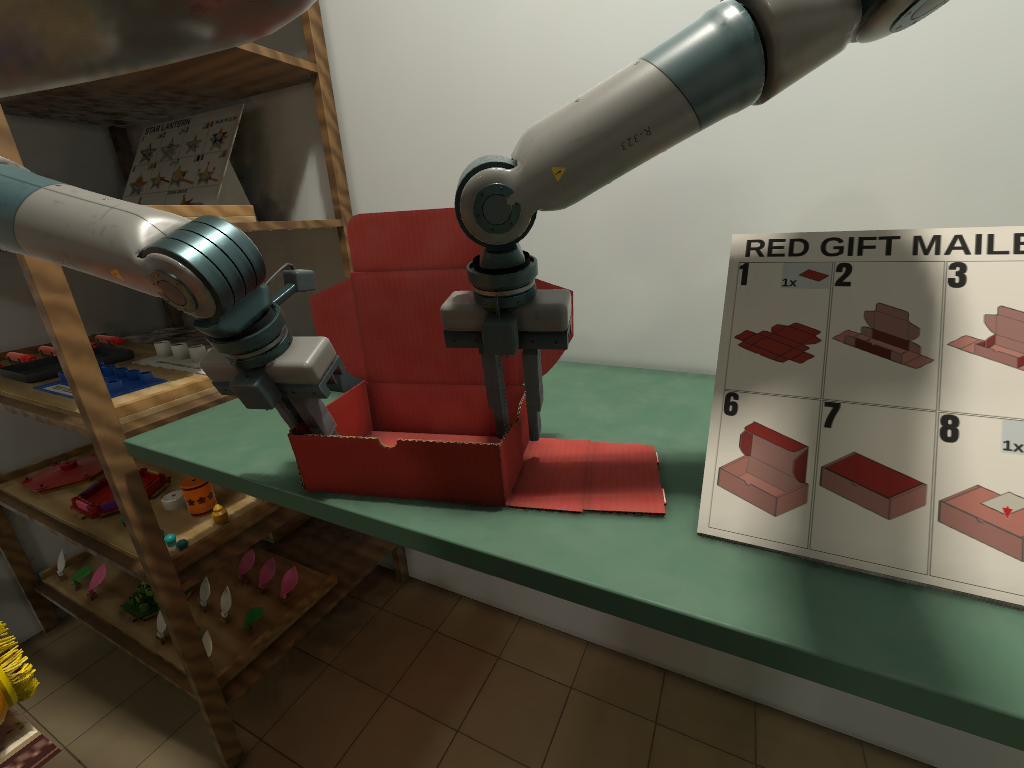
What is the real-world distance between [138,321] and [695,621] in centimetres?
179.3

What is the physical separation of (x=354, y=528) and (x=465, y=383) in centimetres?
22.8

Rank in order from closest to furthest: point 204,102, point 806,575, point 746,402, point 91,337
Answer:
point 806,575, point 746,402, point 204,102, point 91,337

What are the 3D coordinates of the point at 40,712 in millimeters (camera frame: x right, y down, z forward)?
(-1146, 799, 1102)

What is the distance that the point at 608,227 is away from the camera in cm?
84.6

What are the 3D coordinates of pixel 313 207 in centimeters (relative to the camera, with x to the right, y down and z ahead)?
(-50.0, -44.5, 114.3)

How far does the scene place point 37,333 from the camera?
49.43 inches

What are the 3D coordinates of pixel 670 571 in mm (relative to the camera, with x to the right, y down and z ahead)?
(136, 161, 389)

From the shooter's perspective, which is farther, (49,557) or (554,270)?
(49,557)

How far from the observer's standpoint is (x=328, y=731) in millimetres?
1028

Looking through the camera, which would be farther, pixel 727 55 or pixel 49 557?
pixel 49 557

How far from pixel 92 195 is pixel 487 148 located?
0.67 metres

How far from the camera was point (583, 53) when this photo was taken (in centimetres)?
77.1

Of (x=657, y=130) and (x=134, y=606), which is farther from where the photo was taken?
(x=134, y=606)

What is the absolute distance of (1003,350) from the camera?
1.197 feet

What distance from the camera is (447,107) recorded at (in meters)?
0.91

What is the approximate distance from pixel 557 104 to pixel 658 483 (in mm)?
692

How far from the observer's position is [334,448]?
1.627 ft

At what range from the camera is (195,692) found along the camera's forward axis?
0.89m

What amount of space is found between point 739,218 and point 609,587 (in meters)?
0.65

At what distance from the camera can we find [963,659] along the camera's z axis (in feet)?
0.99

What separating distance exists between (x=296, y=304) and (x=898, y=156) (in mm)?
1330

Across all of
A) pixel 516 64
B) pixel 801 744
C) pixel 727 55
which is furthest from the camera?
pixel 801 744
